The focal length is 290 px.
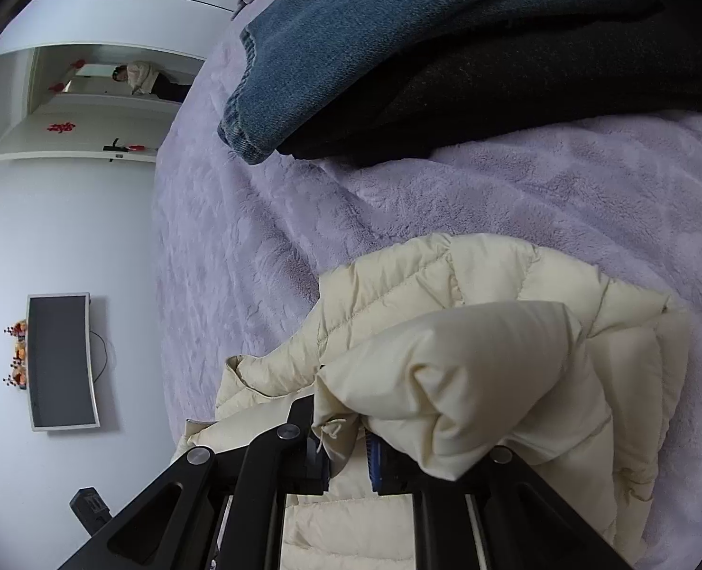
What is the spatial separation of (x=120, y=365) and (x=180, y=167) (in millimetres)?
1131

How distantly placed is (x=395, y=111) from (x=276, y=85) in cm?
7.5

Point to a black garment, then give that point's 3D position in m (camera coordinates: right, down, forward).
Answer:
(518, 97), at (0.093, -0.106, 0.118)

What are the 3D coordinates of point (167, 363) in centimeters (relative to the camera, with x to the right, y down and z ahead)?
(-55.0, 22.7, 72.4)

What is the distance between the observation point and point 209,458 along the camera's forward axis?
0.199 ft

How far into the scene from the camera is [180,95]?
2.09 metres

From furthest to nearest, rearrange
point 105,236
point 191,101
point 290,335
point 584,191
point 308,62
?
point 105,236 > point 191,101 > point 290,335 > point 308,62 > point 584,191

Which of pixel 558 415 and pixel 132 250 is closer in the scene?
pixel 558 415

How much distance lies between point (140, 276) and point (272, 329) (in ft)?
5.26

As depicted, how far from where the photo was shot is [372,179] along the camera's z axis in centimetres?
19.8

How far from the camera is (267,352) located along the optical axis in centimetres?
29.5

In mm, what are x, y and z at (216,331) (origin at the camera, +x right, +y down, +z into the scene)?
(-210, 70, 416)

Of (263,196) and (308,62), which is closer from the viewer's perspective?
(308,62)

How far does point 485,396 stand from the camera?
0.167ft

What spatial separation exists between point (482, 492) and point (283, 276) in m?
0.24

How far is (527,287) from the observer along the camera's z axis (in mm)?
108

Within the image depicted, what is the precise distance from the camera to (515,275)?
113 mm

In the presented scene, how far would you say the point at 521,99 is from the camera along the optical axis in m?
0.12
